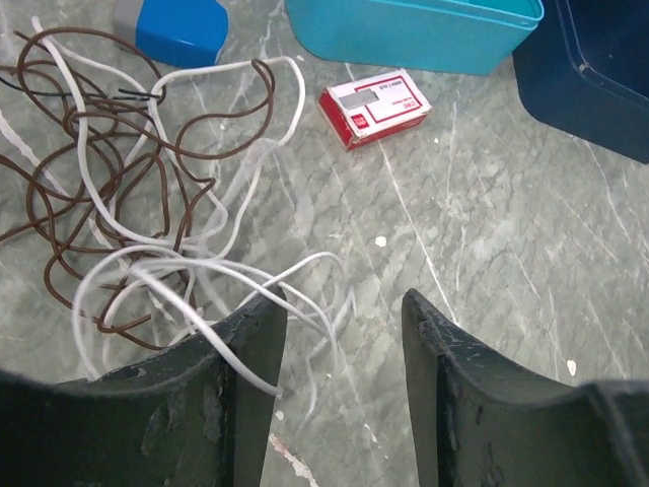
Question: Work out how far the spot at pixel [14, 21] is from the camera's viewpoint. Roughly is fine.
Answer: 0.22 metres.

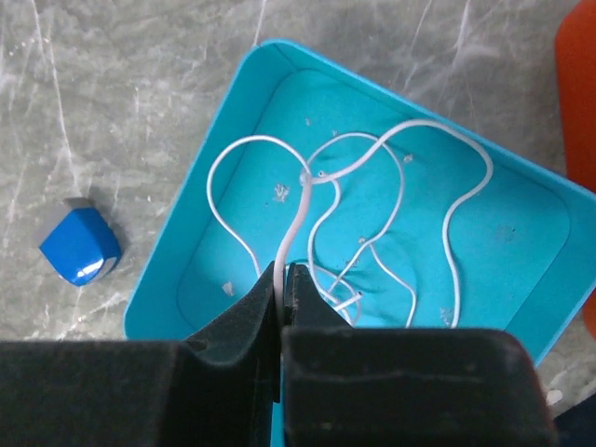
Question: Work out how far the spot at pixel [460, 250] is from the camera's viewpoint. Roughly is fine.
Answer: 0.22 metres.

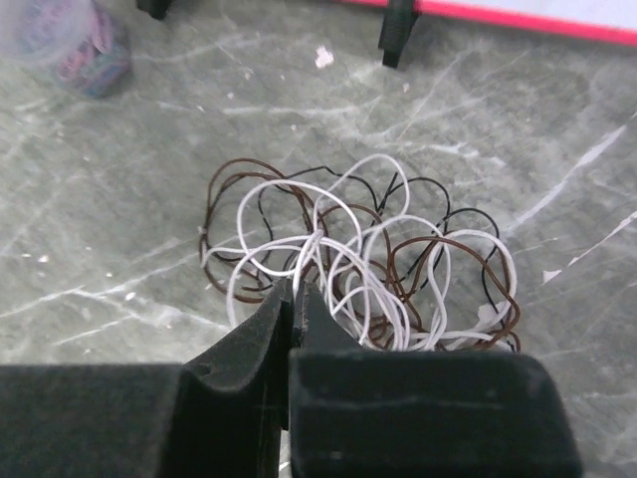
Question: Work out how far the spot at pixel [1, 141] is from the camera's viewpoint. Roughly is fine.
Answer: 0.29 metres.

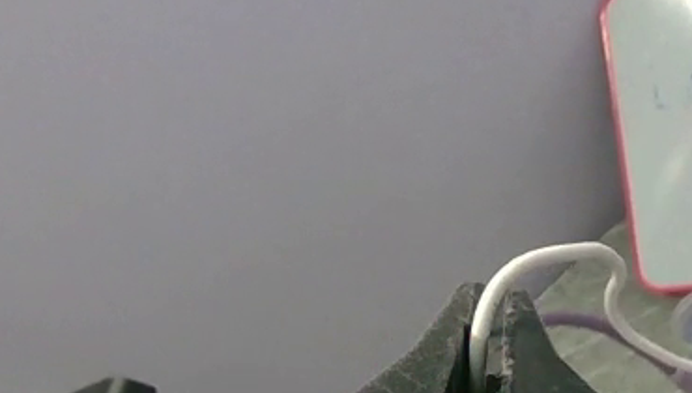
Question: Work out how far the spot at pixel [434, 103] is from the camera's viewpoint. Roughly is fine.
Answer: 0.76 metres.

